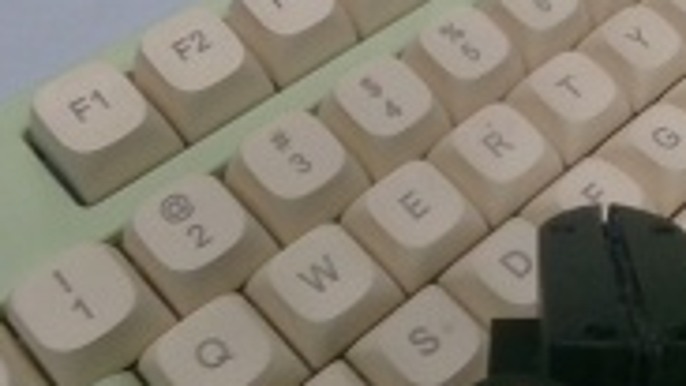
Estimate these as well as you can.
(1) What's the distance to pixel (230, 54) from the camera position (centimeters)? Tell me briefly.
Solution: Pixel (230, 54) has a depth from the camera of 14.6 cm.
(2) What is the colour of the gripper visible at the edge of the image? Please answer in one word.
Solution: Black
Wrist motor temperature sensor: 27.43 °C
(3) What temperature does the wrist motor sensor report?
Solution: The wrist motor sensor reports a temperature of 27.43 °C.
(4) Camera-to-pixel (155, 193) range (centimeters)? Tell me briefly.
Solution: Pixel (155, 193) sits 13.3 cm from the camera.
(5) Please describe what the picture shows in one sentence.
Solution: The picture shows a close view of part of a keyboard with cream keys and a pale green case, with a dark gripper at the lower right.
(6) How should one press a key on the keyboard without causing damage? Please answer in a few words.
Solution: Press straight down, gently.
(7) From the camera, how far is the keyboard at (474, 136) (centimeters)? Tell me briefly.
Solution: In camera coordinates, the keyboard at (474, 136) has a depth of 13.9 cm.
